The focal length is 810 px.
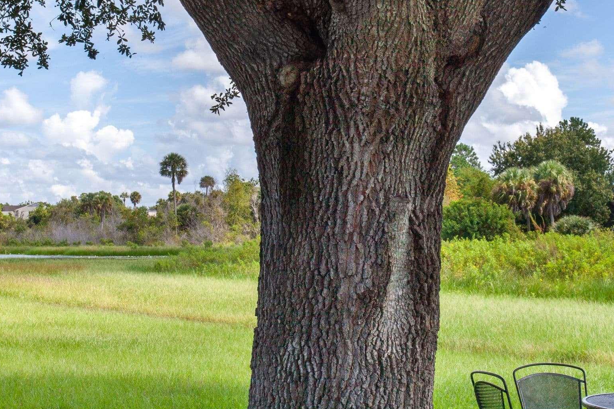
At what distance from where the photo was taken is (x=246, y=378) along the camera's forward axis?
11.0m

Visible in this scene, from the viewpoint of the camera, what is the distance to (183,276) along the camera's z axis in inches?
1140

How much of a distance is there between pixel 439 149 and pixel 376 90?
53 cm

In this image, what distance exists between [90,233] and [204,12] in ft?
171

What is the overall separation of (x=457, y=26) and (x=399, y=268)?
140 centimetres

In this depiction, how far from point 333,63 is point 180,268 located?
28.4 m

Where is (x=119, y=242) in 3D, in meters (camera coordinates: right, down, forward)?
(-12.07, 2.47, 53.44)

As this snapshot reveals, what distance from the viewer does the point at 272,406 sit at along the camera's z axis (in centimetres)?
449

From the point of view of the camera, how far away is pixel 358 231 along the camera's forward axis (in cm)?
434

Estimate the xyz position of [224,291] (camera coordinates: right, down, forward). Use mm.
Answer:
(-2325, 2490, 23271)

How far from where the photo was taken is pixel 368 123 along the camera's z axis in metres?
4.32

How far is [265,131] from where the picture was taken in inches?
183

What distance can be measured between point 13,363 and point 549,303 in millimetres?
11985

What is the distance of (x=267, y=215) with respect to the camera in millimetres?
4696

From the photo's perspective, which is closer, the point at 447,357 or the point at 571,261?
the point at 447,357

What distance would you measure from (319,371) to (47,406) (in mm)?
5900

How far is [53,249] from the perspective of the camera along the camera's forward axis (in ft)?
155

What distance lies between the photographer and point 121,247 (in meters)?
49.3

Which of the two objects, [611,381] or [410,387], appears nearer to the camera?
[410,387]

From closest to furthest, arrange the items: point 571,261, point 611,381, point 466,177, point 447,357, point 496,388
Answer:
1. point 496,388
2. point 611,381
3. point 447,357
4. point 571,261
5. point 466,177

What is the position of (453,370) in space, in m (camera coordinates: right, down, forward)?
(2.08, 2.35, 11.34)

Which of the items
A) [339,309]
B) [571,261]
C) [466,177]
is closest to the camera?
[339,309]

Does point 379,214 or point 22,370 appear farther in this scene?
point 22,370
